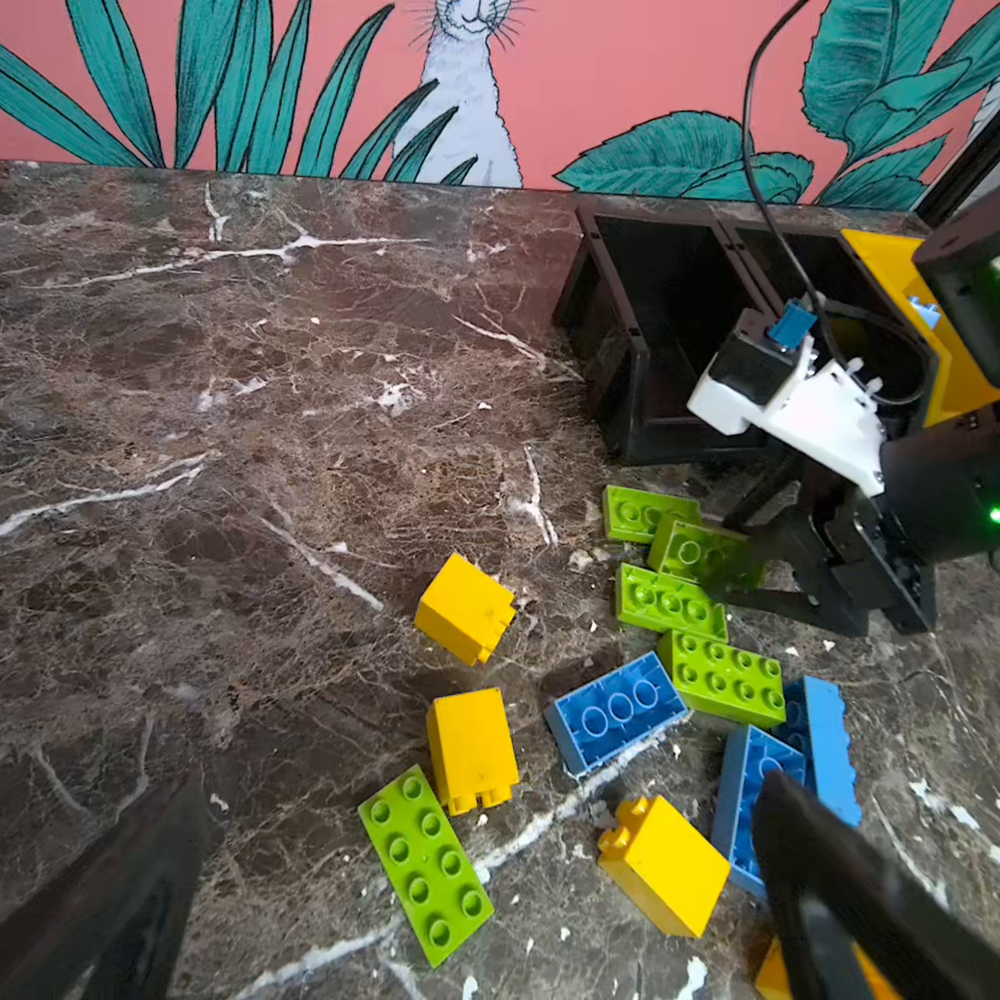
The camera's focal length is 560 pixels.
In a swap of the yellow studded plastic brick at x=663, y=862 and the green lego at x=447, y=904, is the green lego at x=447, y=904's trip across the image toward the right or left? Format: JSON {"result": "right"}
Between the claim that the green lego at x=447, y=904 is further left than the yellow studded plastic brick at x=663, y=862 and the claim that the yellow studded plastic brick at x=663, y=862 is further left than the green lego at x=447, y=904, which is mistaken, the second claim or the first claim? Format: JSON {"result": "the second claim"}
